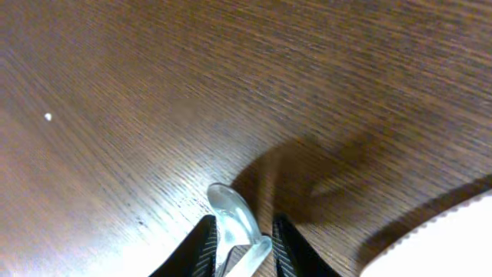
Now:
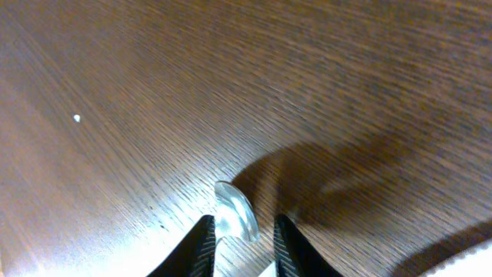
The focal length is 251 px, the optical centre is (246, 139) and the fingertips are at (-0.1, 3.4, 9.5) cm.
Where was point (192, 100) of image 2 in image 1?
[165, 94]
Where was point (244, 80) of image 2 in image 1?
[215, 72]
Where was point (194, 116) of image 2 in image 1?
[168, 110]
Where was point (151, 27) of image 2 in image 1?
[122, 21]
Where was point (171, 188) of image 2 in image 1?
[149, 184]
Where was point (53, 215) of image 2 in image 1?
[26, 219]
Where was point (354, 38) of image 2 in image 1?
[316, 30]
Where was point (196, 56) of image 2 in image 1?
[167, 50]
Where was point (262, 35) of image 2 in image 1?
[230, 28]
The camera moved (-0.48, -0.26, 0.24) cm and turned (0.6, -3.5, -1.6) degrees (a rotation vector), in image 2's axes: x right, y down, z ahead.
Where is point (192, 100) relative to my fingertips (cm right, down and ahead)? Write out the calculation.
Same point in image 1: (165, 94)
Lens distortion: small
Corrected for the turn = (165, 94) rotated by (-0.6, 3.5, 1.6) degrees = (183, 95)
Disparity in x = 183 - 192 = -9 px, too small to triangulate
Depth ≈ 11.7 cm
Right of the camera = (x - centre x) × depth / focal length = (192 - 246) × 11.7 / 251 = -2.5 cm
Down from the camera = (y - centre y) × depth / focal length = (100 - 139) × 11.7 / 251 = -1.8 cm
Offset = (right, down, depth) - fingertips = (-2.5, -1.8, 11.7) - (-0.1, 3.4, 9.5) = (-2.4, -5.2, 2.2) cm
Between the fingers? no
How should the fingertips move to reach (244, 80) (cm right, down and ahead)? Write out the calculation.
Same point in image 1: (215, 72)
Lens distortion: small
Corrected for the turn = (215, 72) rotated by (-0.6, 3.5, 1.6) degrees = (232, 75)
Disparity in x = 232 - 244 = -12 px
Pixels from centre = 232 - 246 = -14 px
Depth = (focal length × move right - pixels from centre × move ahead) / disparity = (251 × (-0.48) - (-14) × 0.24) / (-12) = (-120.48 - (-3.36)) / (-12) = -117.12 / (-12) = 9.8 cm
Right of the camera = (x - centre x) × depth / focal length = (244 - 246) × 9.8 / 251 = -0.1 cm
Down from the camera = (y - centre y) × depth / focal length = (80 - 139) × 9.8 / 251 = -2.3 cm
Offset = (right, down, depth) - fingertips = (-0.1, -2.3, 9.8) - (-0.1, 3.4, 9.5) = (0.0, -5.7, 0.3) cm
Between the fingers? no
